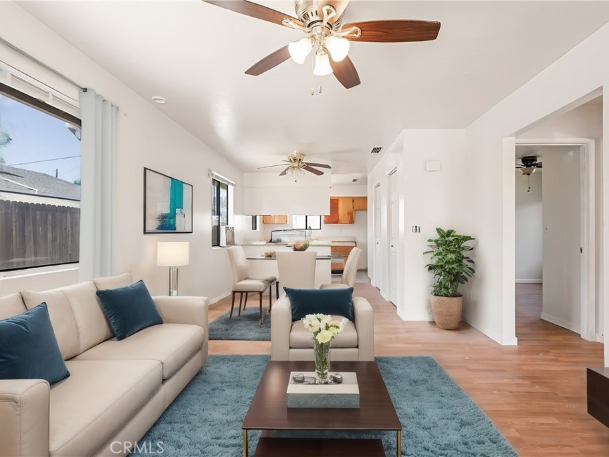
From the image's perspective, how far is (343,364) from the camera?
239cm

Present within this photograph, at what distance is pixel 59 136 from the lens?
108 inches

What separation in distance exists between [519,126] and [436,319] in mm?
2444

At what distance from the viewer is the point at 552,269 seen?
4.66m

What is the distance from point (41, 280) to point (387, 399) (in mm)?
2469

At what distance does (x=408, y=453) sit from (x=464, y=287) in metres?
3.38

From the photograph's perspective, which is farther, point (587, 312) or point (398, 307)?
point (398, 307)

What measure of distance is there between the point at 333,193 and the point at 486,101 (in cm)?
683

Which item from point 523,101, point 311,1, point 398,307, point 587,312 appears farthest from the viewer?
point 398,307

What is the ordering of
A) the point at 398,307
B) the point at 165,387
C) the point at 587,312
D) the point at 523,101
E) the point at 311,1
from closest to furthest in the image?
the point at 311,1, the point at 165,387, the point at 523,101, the point at 587,312, the point at 398,307

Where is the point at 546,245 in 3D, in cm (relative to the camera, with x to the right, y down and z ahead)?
(340, 24, 481)

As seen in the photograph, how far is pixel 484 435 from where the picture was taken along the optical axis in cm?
201

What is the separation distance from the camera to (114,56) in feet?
9.52

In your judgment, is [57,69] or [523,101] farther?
[523,101]

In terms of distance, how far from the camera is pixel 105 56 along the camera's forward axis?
115 inches

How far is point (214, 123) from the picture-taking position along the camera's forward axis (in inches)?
182

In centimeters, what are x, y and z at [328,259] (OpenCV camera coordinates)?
(40, 52, 575)

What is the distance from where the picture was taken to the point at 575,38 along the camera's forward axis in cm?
247

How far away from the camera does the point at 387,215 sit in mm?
6390

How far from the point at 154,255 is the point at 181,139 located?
5.62ft

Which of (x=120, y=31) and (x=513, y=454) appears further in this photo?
(x=120, y=31)

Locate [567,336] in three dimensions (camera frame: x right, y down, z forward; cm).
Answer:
(310, 127, 401)

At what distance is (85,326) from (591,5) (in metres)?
3.82
